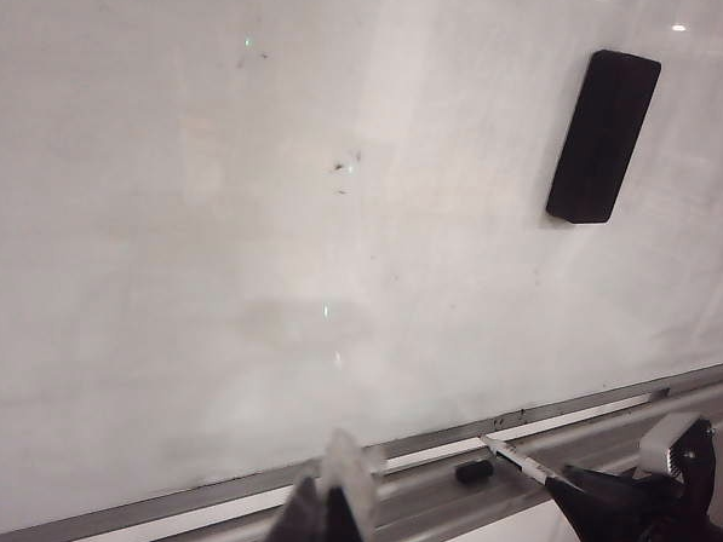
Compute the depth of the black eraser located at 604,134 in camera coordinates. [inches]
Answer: roughly 15.8 in
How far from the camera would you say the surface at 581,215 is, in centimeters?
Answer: roughly 42.7 cm
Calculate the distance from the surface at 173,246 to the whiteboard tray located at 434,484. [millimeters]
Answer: roughly 316 mm
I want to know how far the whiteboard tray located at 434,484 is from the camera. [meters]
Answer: roughly 0.476 m
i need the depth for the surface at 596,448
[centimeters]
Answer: roughly 57.9 cm
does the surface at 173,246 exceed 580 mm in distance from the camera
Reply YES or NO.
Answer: NO
